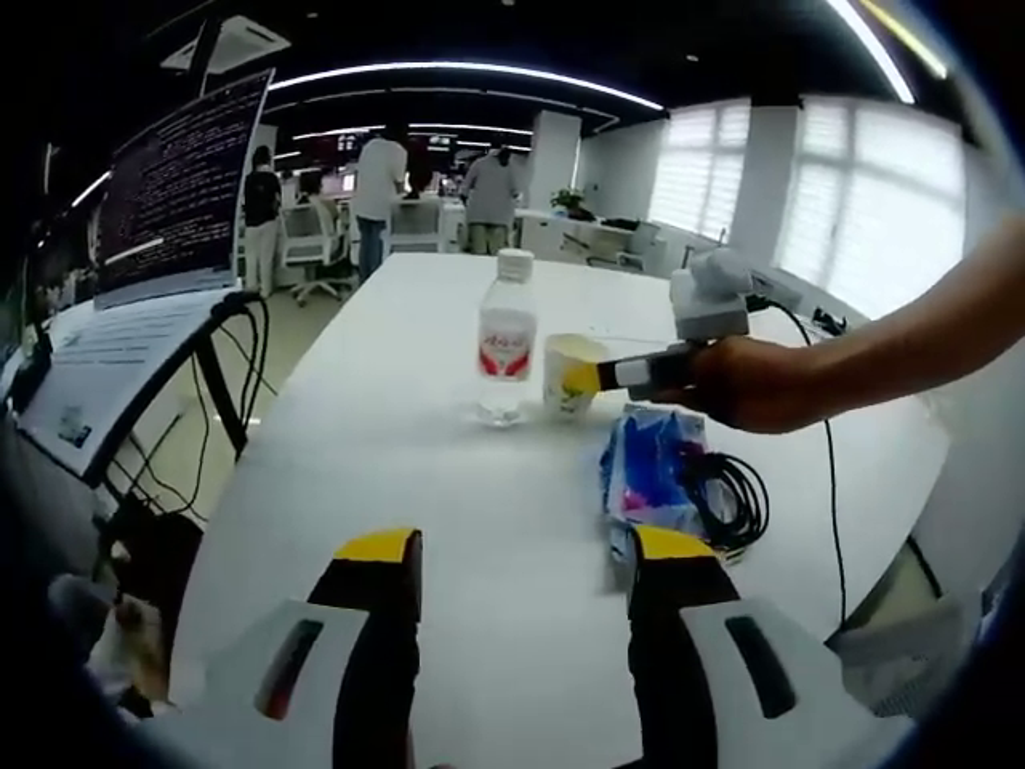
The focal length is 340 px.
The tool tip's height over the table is 12.7 centimetres.
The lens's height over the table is 23.5 centimetres.
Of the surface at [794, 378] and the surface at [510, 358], the surface at [794, 378] is higher.
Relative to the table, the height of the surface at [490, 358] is 8.3 centimetres.
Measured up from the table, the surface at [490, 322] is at 11.7 centimetres.
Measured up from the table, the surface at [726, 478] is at 1.6 centimetres.
